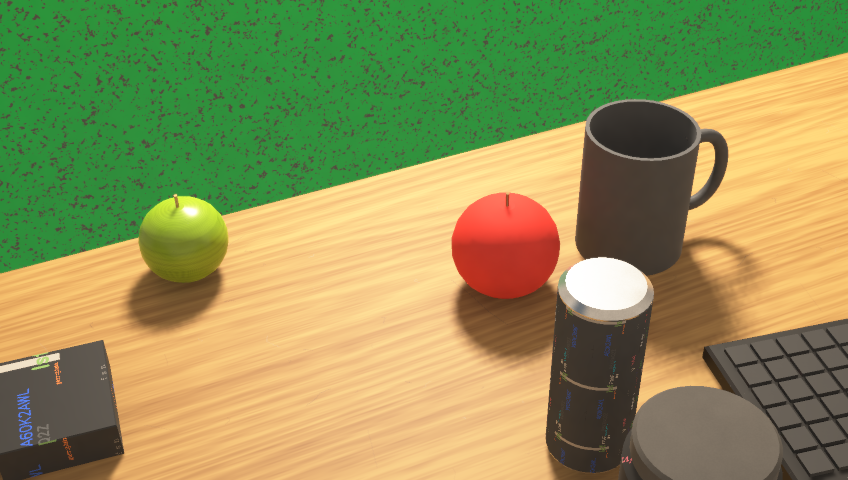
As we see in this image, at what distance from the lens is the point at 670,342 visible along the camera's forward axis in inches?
30.02

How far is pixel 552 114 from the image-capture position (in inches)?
56.67

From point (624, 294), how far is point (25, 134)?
777mm

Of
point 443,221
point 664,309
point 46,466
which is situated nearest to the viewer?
point 46,466

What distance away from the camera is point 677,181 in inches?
30.40

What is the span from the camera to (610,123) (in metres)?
0.82

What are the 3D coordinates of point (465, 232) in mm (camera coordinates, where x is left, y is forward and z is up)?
(-29, 769, 5)

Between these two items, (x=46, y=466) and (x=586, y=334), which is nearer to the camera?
(x=586, y=334)

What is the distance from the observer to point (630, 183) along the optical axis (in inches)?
30.25

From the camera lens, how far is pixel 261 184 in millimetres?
1312

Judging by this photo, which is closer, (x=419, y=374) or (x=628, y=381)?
(x=628, y=381)

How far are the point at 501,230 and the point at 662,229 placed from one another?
4.95 inches

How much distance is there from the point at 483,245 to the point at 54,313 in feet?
1.04

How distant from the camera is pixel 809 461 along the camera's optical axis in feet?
2.15

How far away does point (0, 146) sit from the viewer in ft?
3.77

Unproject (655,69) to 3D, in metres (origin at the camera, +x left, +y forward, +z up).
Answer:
(-0.311, 1.469, 0.229)

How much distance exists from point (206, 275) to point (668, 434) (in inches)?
15.72

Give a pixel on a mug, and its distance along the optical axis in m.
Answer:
(641,190), 0.770 m
